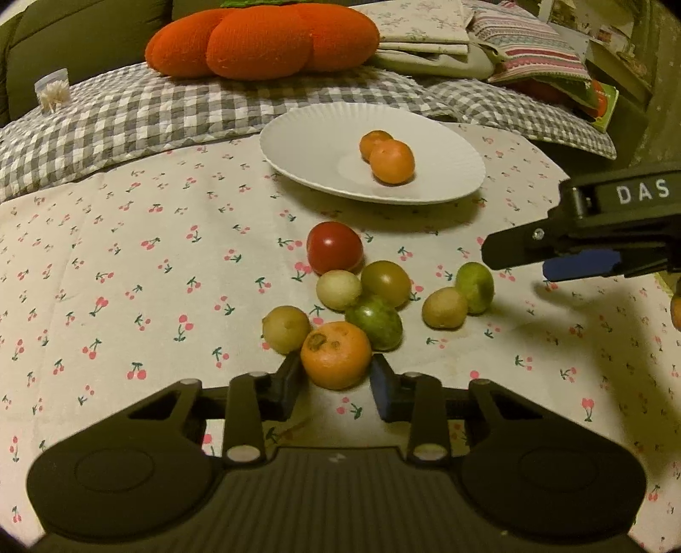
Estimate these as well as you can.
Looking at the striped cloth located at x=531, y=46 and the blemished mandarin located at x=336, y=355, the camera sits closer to the blemished mandarin.
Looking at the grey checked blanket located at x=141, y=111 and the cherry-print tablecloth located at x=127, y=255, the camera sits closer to the cherry-print tablecloth.
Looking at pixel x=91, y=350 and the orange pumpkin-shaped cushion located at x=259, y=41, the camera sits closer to pixel x=91, y=350.
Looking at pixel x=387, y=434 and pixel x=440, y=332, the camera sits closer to pixel x=387, y=434.
